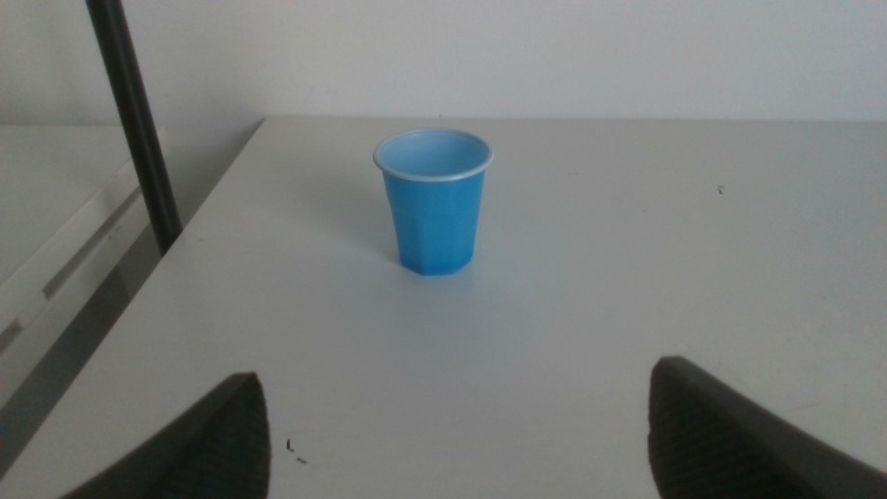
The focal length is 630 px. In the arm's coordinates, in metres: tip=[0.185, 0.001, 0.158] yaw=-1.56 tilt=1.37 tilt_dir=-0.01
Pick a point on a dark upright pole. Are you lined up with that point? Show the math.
Dark upright pole: pixel (132, 125)
Where the gripper would land if lowered straight down: below the image
Offset right in the image ≈ -0.202 m
Offset up in the image ≈ 0.309 m
Image right, in the arm's axes = (cos(yaw), sin(yaw)) = (cos(-1.56), sin(-1.56)) = (0.011, -1.000)
Image up, in the arm's axes = (-sin(yaw), cos(yaw)) = (1.000, 0.011)
Move = offset right · image right + offset up · image up = -0.202 · (0.011, -1.000) + 0.309 · (1.000, 0.011) = (0.307, 0.205) m
Target = tip + move = (0.185, 0.001) + (0.307, 0.205) = (0.492, 0.206) m
Distance to move = √(0.307² + 0.205²) = 0.369 m
Lined up (within 0.02 m)? 0.369 ≥ 0.02, so no
